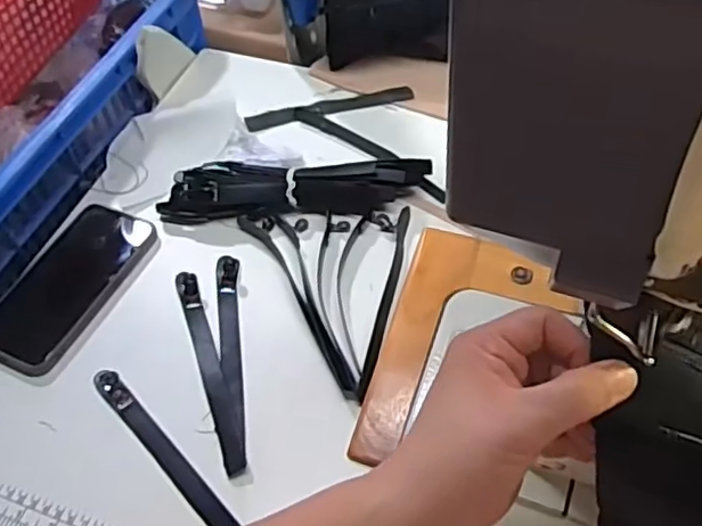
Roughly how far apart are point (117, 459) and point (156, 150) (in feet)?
0.988

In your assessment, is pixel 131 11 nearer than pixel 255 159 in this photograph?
No

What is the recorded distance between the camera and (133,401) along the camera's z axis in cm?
50.1

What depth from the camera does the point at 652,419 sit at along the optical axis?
0.283 metres

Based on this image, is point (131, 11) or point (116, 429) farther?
point (131, 11)

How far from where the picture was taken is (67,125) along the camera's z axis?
24.26 inches

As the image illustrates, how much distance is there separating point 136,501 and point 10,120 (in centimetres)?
38.0

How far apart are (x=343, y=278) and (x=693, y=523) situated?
32.5cm

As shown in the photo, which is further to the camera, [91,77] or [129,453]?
[91,77]

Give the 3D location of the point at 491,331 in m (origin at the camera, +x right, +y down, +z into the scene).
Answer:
(0.065, 0.032, 0.314)

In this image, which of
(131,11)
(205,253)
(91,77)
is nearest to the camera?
(205,253)

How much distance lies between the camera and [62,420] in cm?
49.7

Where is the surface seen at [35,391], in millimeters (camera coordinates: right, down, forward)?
(-234, 95, 507)

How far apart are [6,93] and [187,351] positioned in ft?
1.115

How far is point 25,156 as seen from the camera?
0.576 m

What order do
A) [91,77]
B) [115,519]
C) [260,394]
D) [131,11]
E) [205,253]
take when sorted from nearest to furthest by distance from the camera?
[115,519] → [260,394] → [205,253] → [91,77] → [131,11]

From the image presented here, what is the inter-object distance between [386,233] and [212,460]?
0.232 metres

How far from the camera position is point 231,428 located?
486 mm

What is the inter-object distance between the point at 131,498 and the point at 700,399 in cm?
35.3

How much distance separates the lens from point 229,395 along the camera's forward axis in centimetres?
50.3

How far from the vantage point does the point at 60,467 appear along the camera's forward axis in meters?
0.477

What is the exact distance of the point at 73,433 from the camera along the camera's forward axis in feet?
1.602

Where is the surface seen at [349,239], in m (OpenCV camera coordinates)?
(-0.001, -0.020, 0.575)
